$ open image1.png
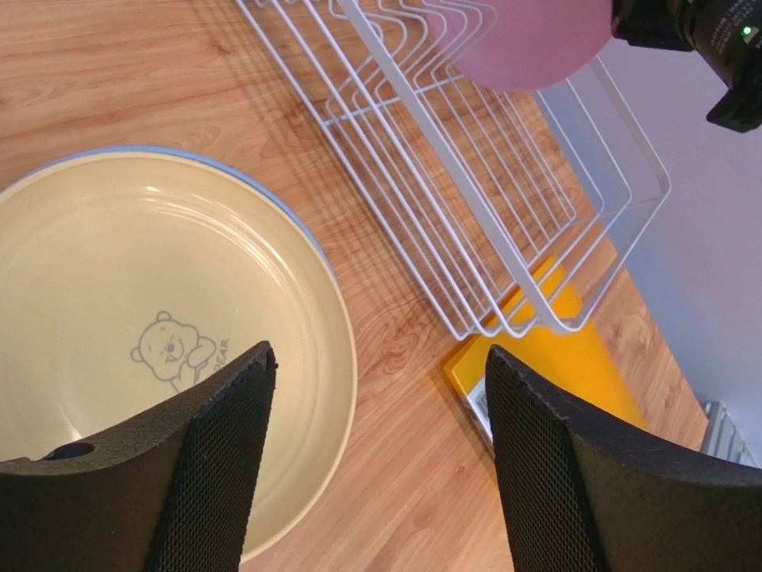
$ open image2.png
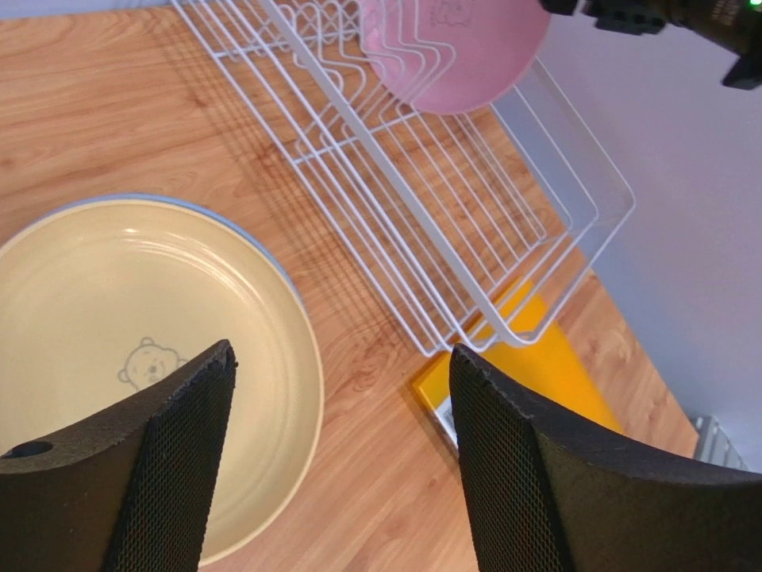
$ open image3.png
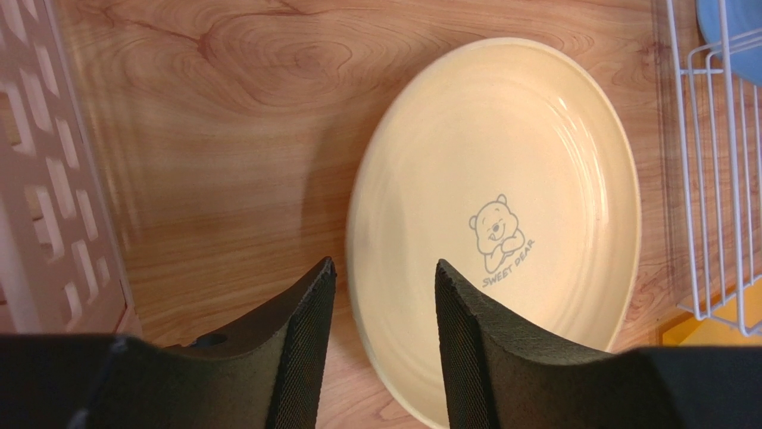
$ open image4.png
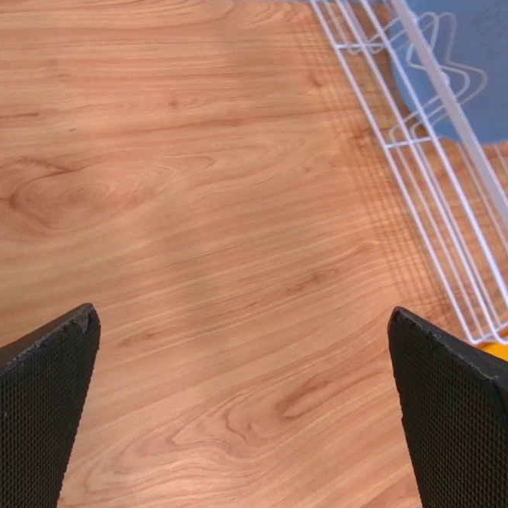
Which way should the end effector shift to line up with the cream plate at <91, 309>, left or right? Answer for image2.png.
left
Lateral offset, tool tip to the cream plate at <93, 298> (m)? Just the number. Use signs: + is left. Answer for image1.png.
0.149
